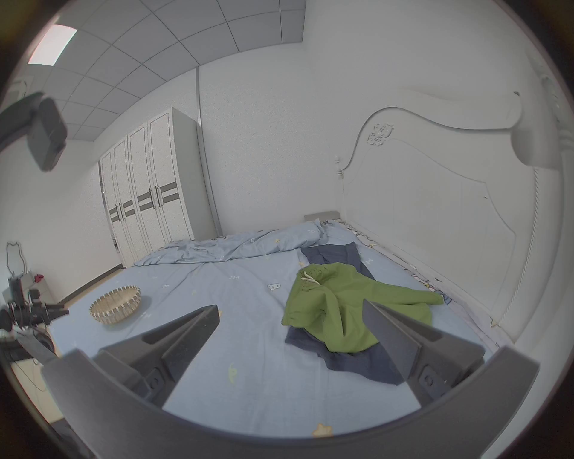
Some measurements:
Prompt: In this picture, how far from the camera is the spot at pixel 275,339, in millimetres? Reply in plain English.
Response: The spot at pixel 275,339 lies at roughly 345 millimetres from the camera.

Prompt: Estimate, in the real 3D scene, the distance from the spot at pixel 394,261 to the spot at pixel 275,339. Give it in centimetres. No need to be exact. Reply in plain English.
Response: The spot at pixel 394,261 and the spot at pixel 275,339 are 56 centimetres apart.

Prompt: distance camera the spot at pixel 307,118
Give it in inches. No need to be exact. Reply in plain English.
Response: The depth of the spot at pixel 307,118 is 64 inches.

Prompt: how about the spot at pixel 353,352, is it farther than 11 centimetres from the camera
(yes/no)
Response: Yes.

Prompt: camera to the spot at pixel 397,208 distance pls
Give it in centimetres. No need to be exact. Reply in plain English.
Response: The estimated depth of the spot at pixel 397,208 from the camera is 57 centimetres.

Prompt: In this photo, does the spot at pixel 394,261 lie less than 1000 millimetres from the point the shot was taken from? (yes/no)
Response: Yes.

